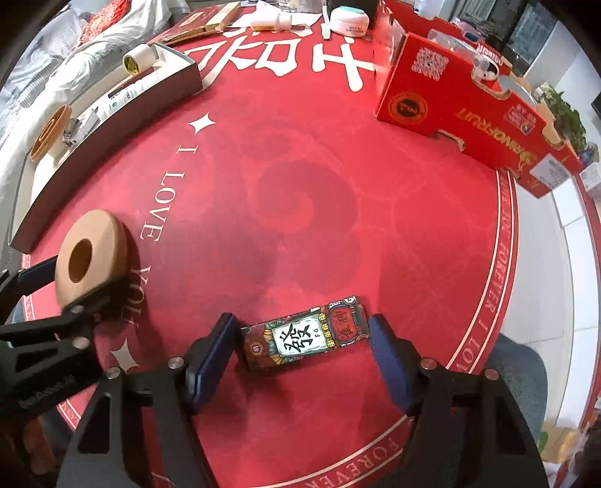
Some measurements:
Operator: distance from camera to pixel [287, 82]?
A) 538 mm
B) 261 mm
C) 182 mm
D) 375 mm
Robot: C)
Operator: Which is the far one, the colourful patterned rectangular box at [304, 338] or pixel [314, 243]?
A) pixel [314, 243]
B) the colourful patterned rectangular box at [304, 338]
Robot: A)
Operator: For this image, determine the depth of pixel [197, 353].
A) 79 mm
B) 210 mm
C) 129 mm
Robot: A)
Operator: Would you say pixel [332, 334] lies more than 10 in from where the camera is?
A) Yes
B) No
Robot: B)
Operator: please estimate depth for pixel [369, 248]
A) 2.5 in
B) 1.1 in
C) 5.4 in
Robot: C)
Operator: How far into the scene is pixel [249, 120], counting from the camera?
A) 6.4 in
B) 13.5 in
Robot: A)
